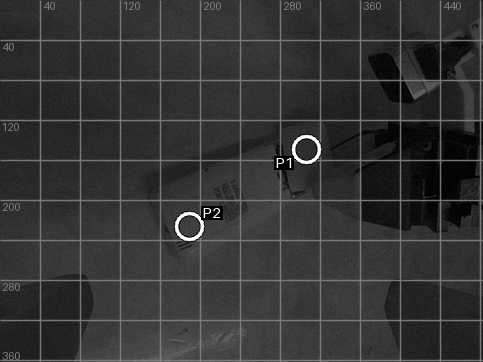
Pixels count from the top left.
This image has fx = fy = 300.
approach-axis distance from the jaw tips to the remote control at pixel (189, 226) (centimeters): 8.5
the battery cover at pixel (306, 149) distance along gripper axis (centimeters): 15.1
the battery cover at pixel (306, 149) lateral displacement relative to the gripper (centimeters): right: 5.2
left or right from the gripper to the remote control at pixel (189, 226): left
